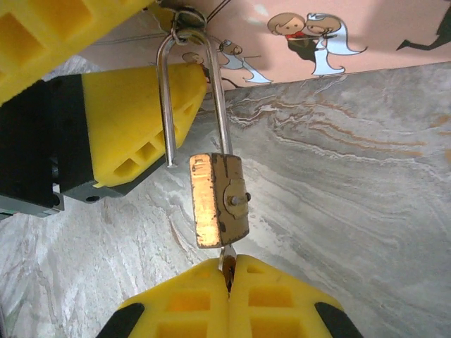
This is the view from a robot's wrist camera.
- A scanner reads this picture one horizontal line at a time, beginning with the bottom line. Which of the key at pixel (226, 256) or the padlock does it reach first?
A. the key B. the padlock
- A
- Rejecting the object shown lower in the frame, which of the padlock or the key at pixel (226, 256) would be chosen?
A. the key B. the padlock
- B
